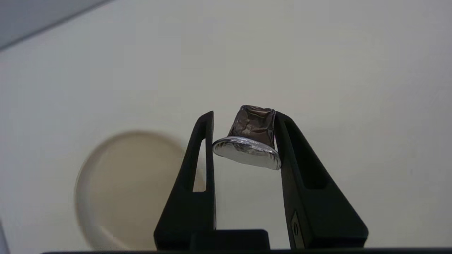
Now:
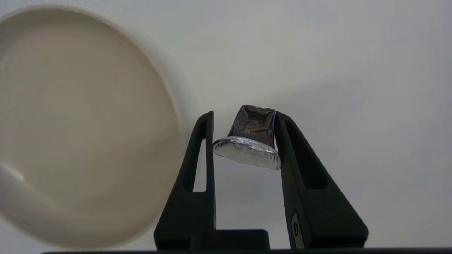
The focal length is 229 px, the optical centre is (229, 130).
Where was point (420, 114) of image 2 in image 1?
[346, 180]
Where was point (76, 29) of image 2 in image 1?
[151, 135]
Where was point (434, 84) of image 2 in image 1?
[352, 164]
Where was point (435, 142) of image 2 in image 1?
[357, 197]
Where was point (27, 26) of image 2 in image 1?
[125, 135]
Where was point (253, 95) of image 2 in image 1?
[251, 170]
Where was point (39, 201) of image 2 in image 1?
[116, 238]
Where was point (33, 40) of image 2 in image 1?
[125, 140]
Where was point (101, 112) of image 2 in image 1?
[161, 180]
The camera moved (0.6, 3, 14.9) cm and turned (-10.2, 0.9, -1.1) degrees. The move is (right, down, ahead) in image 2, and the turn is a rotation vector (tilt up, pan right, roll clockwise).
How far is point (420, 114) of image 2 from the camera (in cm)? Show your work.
Match in image 1: (346, 180)
Lens distortion: small
Without the rotation = (346, 180) rotated by (10.2, -0.9, 1.1) degrees = (338, 140)
Shift in x = 338 - 420 = -82 px
Pixels from centre = 338 - 229 = 109 px
Depth = (focal length * move right - pixels from centre * move ahead) / shift = (229 * 0.6 - 109 * 14.9) / (-82) = (137.4 - 1624.1) / (-82) = -1486.7 / (-82) = 18.1 cm
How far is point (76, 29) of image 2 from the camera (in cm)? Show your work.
Match in image 1: (151, 135)
Lens distortion: small
Without the rotation = (151, 135) rotated by (10.2, -0.9, 1.1) degrees = (146, 92)
Shift in x = 146 - 76 = 70 px
Pixels from centre = 146 - 229 = -83 px
Depth = (focal length * move right - pixels from centre * move ahead) / shift = (229 * 0.6 - (-83) * 14.9) / 70 = (137.4 - (-1236.7)) / 70 = 1374.1 / 70 = 19.6 cm
